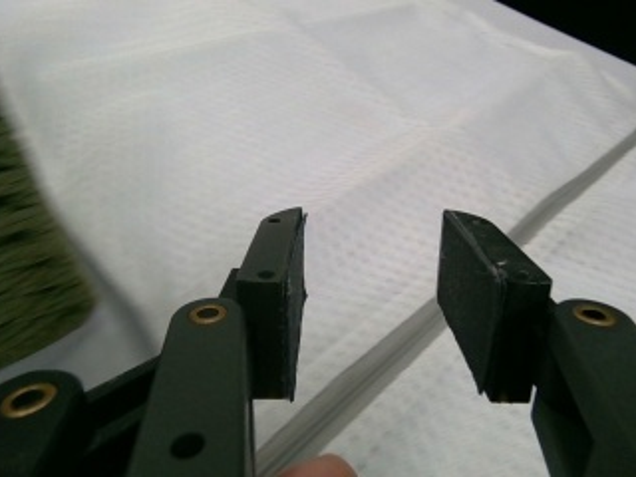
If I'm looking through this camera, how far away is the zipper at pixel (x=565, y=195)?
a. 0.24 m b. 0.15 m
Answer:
a. 0.24 m
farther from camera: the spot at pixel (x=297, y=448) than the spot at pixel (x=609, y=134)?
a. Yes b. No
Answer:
b. No
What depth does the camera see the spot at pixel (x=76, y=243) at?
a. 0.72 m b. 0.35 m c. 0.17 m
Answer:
c. 0.17 m
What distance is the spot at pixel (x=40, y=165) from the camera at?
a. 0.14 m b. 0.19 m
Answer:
b. 0.19 m
